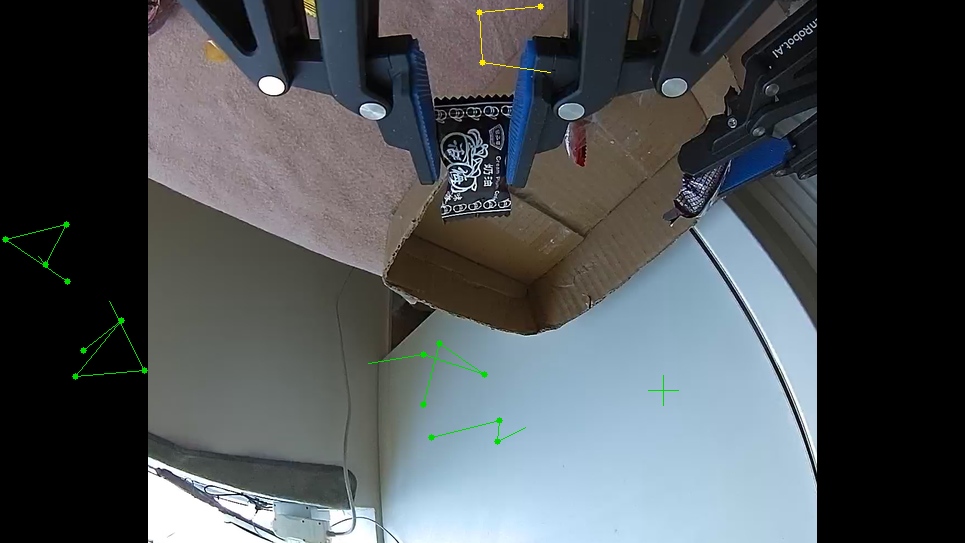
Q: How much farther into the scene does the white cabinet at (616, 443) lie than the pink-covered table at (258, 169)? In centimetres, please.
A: 4.4 centimetres
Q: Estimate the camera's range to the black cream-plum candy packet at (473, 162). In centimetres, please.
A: 11.5 centimetres
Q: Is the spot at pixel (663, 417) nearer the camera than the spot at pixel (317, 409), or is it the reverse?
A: The spot at pixel (663, 417)
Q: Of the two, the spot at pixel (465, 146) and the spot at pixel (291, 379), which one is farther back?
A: The spot at pixel (291, 379)
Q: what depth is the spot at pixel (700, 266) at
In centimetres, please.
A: 24.7 centimetres
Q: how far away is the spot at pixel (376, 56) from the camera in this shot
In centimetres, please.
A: 6.2 centimetres
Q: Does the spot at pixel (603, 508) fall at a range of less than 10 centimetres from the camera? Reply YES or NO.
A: NO
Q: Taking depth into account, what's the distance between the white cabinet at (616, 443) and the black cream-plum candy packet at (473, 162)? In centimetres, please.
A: 26.0 centimetres
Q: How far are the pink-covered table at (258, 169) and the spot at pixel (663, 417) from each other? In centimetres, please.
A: 36.9 centimetres
